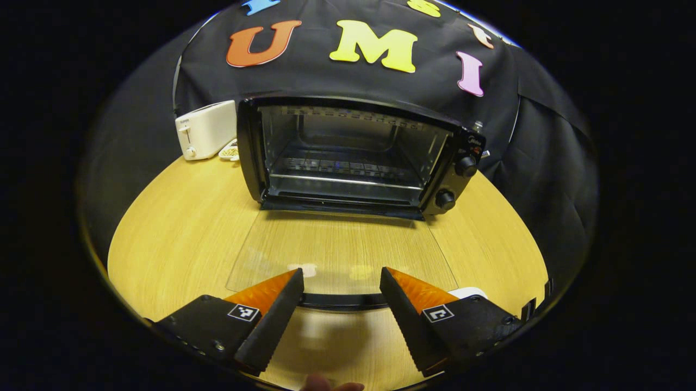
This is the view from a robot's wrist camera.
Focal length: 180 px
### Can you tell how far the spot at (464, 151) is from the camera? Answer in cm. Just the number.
18.7

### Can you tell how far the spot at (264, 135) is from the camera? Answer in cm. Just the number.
19.1

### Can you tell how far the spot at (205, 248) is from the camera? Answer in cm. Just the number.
18.3

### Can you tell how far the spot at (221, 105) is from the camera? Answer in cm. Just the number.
31.7

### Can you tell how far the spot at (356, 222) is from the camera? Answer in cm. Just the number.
26.8

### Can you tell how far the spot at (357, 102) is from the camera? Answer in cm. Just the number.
15.2

